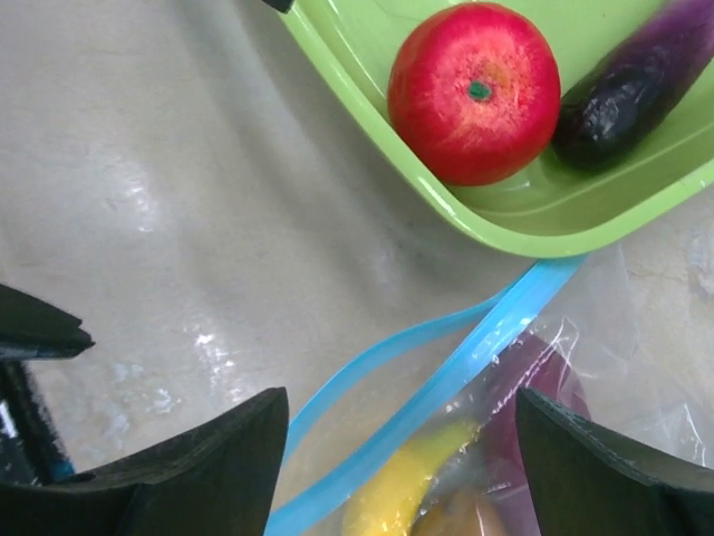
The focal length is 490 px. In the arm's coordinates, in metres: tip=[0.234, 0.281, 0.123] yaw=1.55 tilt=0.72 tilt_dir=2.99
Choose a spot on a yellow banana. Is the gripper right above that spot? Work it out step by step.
Yellow banana: pixel (380, 510)
Where the gripper would land: (376, 337)
Offset right in the picture ≈ 0.001 m
Offset up in the picture ≈ -0.083 m
Picture right, in the arm's axes = (cos(yaw), sin(yaw)) = (cos(1.55), sin(1.55)) = (0.021, 1.000)
Picture up, in the arm's axes = (-sin(yaw), cos(yaw)) = (-1.000, 0.021)
Move = offset right × picture right + offset up × picture up = 0.001 × (0.021, 1.000) + (-0.083) × (-1.000, 0.021) = (0.083, -0.001) m
Goal = tip + move = (0.234, 0.281) + (0.083, -0.001) = (0.317, 0.280) m
Distance to move = √(0.083² + (-0.001)²) = 0.083 m
Lined up (within 0.02 m)? 0.083 ≥ 0.02, so no
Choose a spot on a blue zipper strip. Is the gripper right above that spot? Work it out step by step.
Blue zipper strip: pixel (532, 290)
Where the gripper would land: (376, 337)
Offset right in the picture ≈ 0.054 m
Offset up in the picture ≈ 0.028 m
Picture right, in the arm's axes = (cos(yaw), sin(yaw)) = (cos(1.55), sin(1.55)) = (0.021, 1.000)
Picture up, in the arm's axes = (-sin(yaw), cos(yaw)) = (-1.000, 0.021)
Move = offset right × picture right + offset up × picture up = 0.054 × (0.021, 1.000) + 0.028 × (-1.000, 0.021) = (-0.027, 0.055) m
Goal = tip + move = (0.234, 0.281) + (-0.027, 0.055) = (0.207, 0.336) m
Distance to move = √((-0.027)² + 0.055²) = 0.061 m
Lined up (within 0.02 m)? 0.061 ≥ 0.02, so no
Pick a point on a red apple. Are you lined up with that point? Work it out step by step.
Red apple: pixel (473, 95)
Where the gripper would land: (376, 337)
Offset right in the picture ≈ 0.033 m
Offset up in the picture ≈ 0.104 m
Picture right, in the arm's axes = (cos(yaw), sin(yaw)) = (cos(1.55), sin(1.55)) = (0.021, 1.000)
Picture up, in the arm's axes = (-sin(yaw), cos(yaw)) = (-1.000, 0.021)
Move = offset right × picture right + offset up × picture up = 0.033 × (0.021, 1.000) + 0.104 × (-1.000, 0.021) = (-0.103, 0.035) m
Goal = tip + move = (0.234, 0.281) + (-0.103, 0.035) = (0.131, 0.316) m
Distance to move = √((-0.103)² + 0.035²) = 0.109 m
Lined up (within 0.02 m)? 0.109 ≥ 0.02, so no
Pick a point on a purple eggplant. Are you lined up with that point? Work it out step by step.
Purple eggplant: pixel (627, 94)
Where the gripper would land: (376, 337)
Offset right in the picture ≈ 0.115 m
Offset up in the picture ≈ 0.117 m
Picture right, in the arm's axes = (cos(yaw), sin(yaw)) = (cos(1.55), sin(1.55)) = (0.021, 1.000)
Picture up, in the arm's axes = (-sin(yaw), cos(yaw)) = (-1.000, 0.021)
Move = offset right × picture right + offset up × picture up = 0.115 × (0.021, 1.000) + 0.117 × (-1.000, 0.021) = (-0.115, 0.117) m
Goal = tip + move = (0.234, 0.281) + (-0.115, 0.117) = (0.119, 0.398) m
Distance to move = √((-0.115)² + 0.117²) = 0.164 m
Lined up (within 0.02 m)? 0.164 ≥ 0.02, so no
